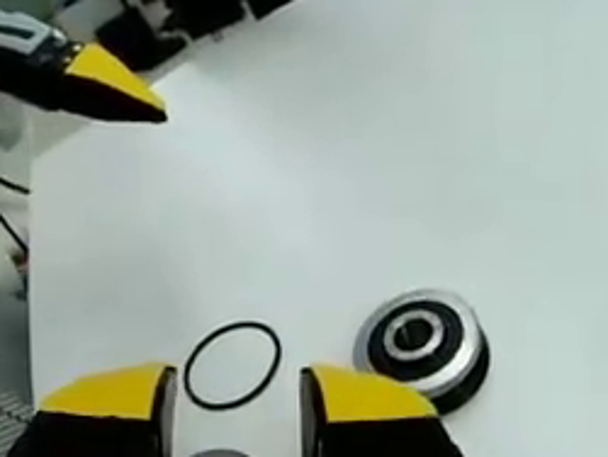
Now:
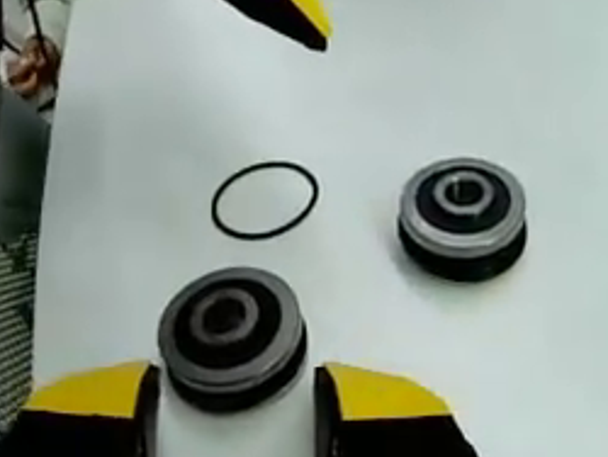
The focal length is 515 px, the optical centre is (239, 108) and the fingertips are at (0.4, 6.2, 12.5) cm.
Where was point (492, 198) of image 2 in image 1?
[443, 333]
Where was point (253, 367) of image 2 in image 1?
out of view
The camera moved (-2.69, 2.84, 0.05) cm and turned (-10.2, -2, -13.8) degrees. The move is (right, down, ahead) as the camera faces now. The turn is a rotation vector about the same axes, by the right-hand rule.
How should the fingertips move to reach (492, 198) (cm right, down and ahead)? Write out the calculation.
Match in image 1: (443, 333)
Lens distortion: too large to triangulate
Estimated depth ≈ 14.5 cm
Right of the camera ≈ 7.9 cm
Down from the camera ≈ 2.8 cm
Offset = (right, down, depth) - fingertips = (7.9, 2.8, 14.5) - (0.4, 6.2, 12.5) = (7.5, -3.4, 2.0) cm
Between the fingers? no
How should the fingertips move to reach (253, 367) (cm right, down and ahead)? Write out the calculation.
Match in image 1: out of view, so can't triangulate
Estimated depth ≈ 12.3 cm
Right of the camera ≈ 0.4 cm
Down from the camera ≈ 6.8 cm
Offset = (right, down, depth) - fingertips = (0.4, 6.8, 12.3) - (0.4, 6.2, 12.5) = (0.0, 0.6, -0.2) cm
Between the fingers? yes
